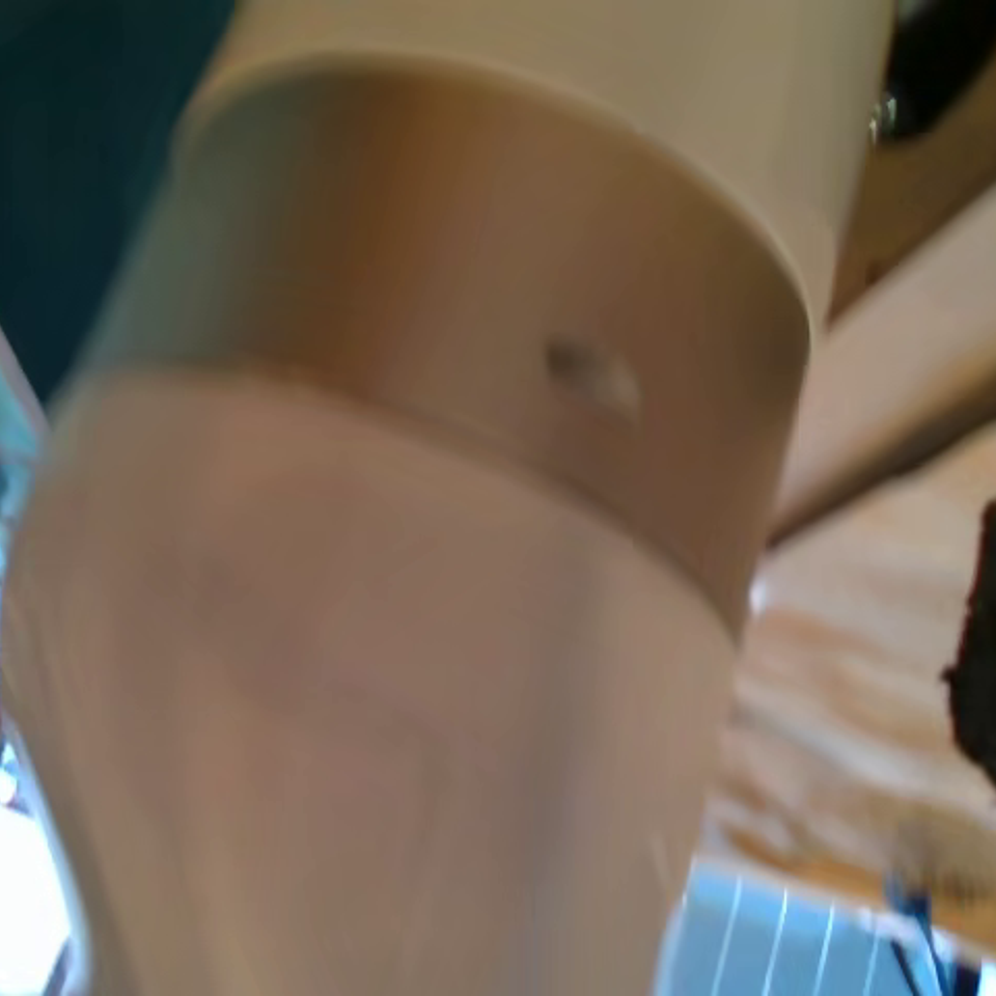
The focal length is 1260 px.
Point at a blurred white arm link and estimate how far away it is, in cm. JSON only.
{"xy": [430, 521], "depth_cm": 11.8}
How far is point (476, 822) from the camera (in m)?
0.11
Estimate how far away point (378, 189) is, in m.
0.13
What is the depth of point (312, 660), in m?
0.11
